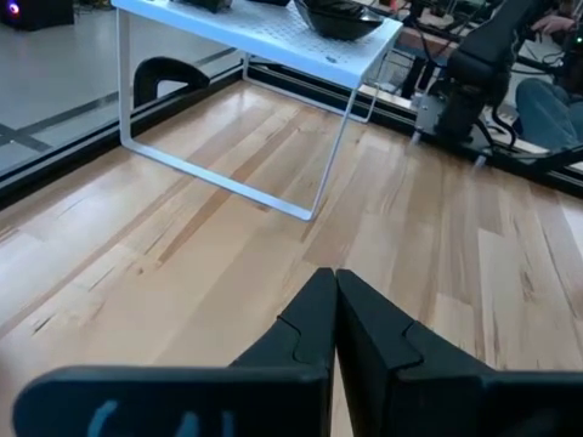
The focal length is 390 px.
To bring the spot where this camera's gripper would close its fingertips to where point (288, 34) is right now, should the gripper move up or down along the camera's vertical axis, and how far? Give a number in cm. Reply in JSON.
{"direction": "up", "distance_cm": 18.7}

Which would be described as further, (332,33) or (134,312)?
(332,33)

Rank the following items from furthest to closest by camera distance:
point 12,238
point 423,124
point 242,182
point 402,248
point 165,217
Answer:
point 423,124 > point 242,182 > point 402,248 > point 165,217 > point 12,238

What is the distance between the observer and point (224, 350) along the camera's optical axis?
0.270 metres

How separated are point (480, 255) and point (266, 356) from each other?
0.418m

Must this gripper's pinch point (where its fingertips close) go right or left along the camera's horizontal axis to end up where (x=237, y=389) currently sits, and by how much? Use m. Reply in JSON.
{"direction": "left", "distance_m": 0.018}

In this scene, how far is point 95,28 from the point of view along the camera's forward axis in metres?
3.164

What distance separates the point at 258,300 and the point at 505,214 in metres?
0.371

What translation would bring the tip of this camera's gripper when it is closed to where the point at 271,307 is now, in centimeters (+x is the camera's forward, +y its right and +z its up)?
(19.8, -2.9, -4.9)

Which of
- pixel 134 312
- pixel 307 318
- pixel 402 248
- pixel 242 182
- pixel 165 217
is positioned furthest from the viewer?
pixel 242 182

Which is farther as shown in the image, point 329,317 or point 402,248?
point 402,248

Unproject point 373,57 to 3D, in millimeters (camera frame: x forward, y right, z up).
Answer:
(358, 75, 147)

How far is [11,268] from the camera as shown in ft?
0.934

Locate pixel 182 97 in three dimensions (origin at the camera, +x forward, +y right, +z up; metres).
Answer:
(0.533, -0.145, 0.162)

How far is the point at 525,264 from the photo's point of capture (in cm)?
42.4

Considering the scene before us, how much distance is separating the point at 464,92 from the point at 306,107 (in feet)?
0.807

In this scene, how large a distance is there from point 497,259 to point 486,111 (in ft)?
1.015

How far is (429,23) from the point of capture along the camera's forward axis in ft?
5.025

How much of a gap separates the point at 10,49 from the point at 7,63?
241 mm

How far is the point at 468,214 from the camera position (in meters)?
0.484

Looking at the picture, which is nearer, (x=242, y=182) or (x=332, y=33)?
(x=332, y=33)

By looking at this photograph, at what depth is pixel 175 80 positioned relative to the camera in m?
0.553

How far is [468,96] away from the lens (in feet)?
1.943

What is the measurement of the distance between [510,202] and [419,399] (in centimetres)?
56.7

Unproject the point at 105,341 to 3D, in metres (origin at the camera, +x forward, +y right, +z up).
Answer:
(0.256, -0.120, -0.080)

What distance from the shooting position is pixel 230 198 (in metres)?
0.406

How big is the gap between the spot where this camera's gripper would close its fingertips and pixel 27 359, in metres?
0.224
